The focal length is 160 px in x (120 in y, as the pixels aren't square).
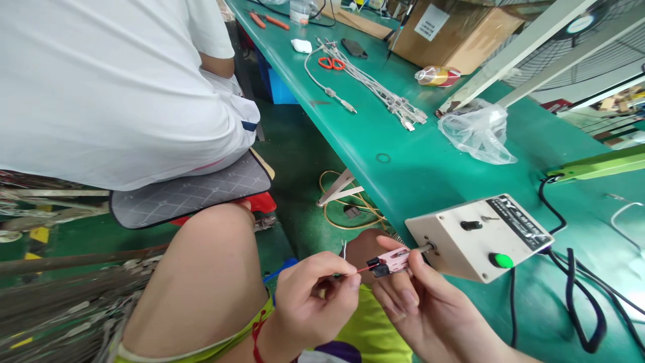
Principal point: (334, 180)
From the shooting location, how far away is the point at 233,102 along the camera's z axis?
413mm

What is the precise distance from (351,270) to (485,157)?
44.8 centimetres

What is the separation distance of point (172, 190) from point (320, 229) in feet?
2.386

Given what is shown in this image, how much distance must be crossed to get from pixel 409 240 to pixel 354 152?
20.7 centimetres

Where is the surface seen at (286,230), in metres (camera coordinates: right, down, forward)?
(-0.276, 0.388, 0.910)

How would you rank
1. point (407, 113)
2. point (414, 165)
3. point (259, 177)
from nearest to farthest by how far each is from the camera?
point (414, 165) < point (407, 113) < point (259, 177)

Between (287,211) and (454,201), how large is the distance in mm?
891

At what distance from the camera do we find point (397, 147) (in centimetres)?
33.6

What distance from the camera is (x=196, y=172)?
16.15 inches

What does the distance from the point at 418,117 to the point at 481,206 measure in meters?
0.330

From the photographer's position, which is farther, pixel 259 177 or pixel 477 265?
pixel 259 177

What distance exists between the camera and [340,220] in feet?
3.323

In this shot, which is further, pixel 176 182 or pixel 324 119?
pixel 176 182

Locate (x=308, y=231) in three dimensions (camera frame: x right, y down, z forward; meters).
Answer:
(-0.155, 0.400, 0.930)

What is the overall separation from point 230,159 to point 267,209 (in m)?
0.553

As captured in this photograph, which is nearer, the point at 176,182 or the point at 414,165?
the point at 414,165

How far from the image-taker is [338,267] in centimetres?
14.3

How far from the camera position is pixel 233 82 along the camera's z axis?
480 millimetres

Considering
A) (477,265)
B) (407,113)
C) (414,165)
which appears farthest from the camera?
(407,113)

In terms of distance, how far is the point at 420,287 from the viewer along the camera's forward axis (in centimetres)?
16.1

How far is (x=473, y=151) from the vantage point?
1.261 ft

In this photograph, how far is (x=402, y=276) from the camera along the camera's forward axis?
16.0cm

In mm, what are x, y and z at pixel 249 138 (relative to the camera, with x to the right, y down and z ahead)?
(-257, -167, 475)
